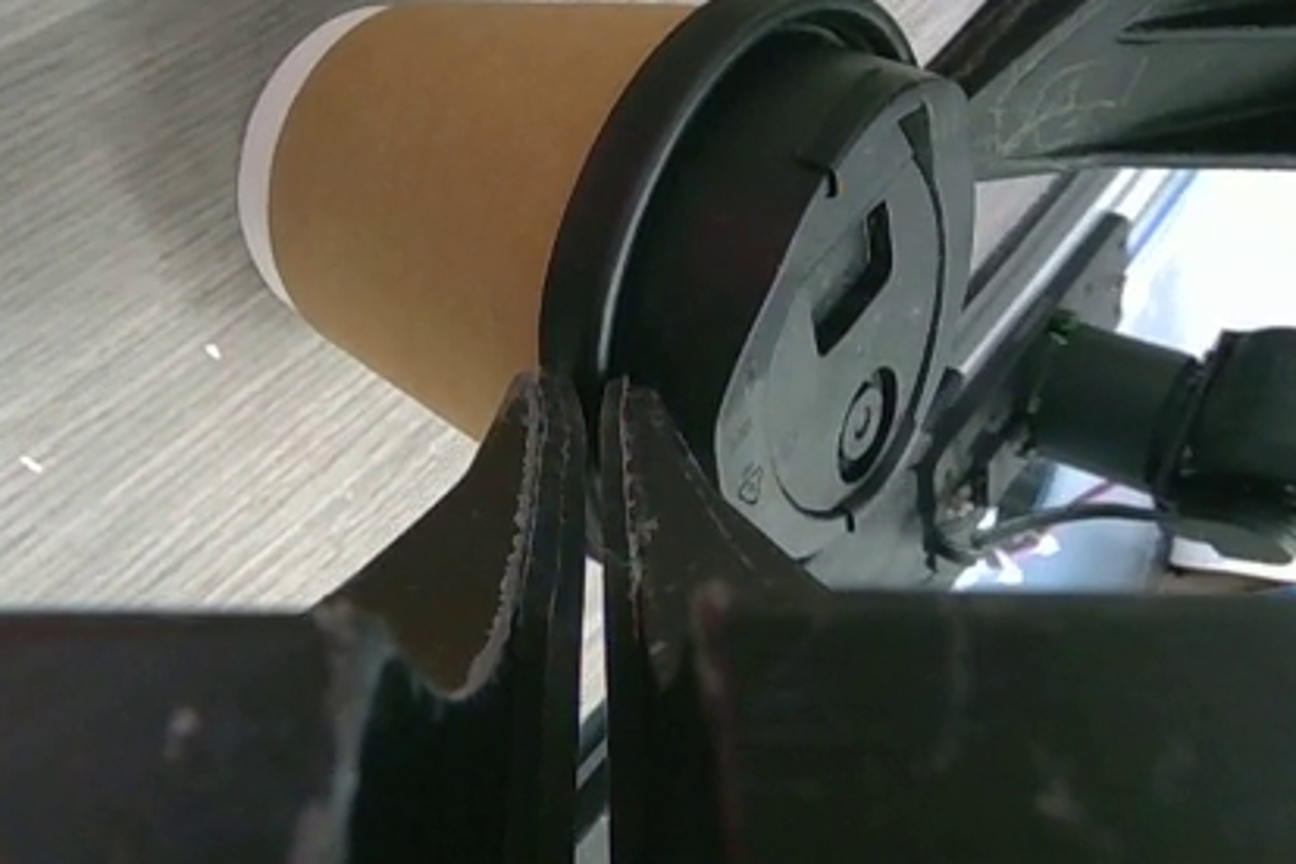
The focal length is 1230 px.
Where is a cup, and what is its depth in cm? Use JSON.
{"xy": [439, 198], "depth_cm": 16.9}
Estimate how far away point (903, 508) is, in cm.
47.6
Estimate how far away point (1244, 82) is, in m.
0.189
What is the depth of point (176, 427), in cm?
21.3
